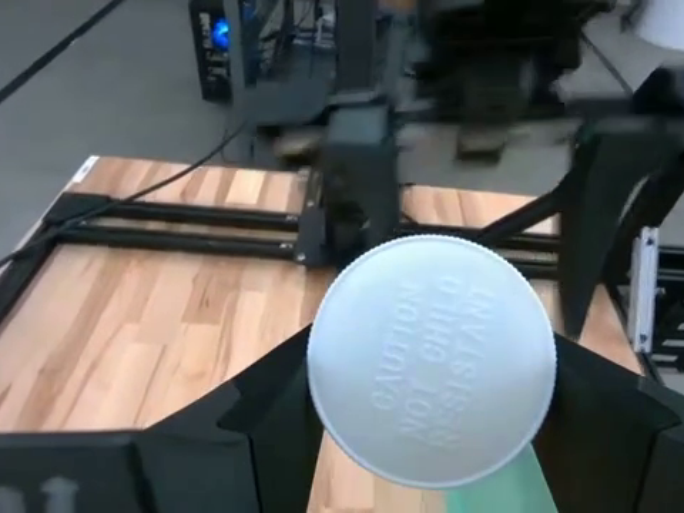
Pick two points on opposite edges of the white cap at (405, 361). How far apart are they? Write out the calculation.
Real span: about 4.4 cm
Edge pixels: (308, 361), (555, 361)
Span in the image = 555 - 308 = 247 px
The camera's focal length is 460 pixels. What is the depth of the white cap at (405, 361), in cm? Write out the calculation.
Distance = focal length * real span / span in the image = 460 * 4.4 / 247 = 8.2 cm
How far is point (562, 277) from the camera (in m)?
0.180
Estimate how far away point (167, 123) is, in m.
2.344
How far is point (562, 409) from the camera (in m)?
0.080
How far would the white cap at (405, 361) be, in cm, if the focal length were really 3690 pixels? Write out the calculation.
Distance = focal length * real span / span in the image = 3690 * 4.4 / 247 = 65.7 cm
